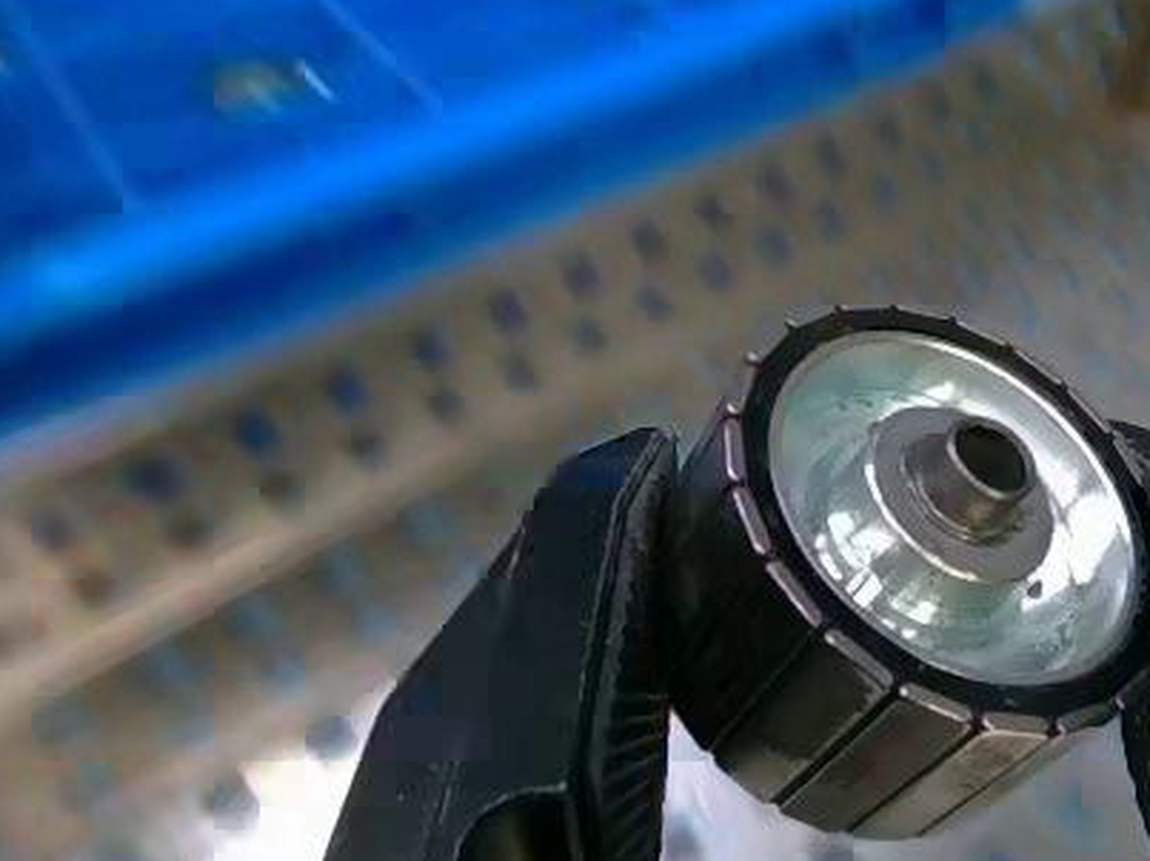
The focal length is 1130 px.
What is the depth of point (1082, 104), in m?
0.28
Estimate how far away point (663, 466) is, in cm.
8.9
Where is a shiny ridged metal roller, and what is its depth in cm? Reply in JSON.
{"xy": [917, 580], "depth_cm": 7.5}
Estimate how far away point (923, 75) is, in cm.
23.3
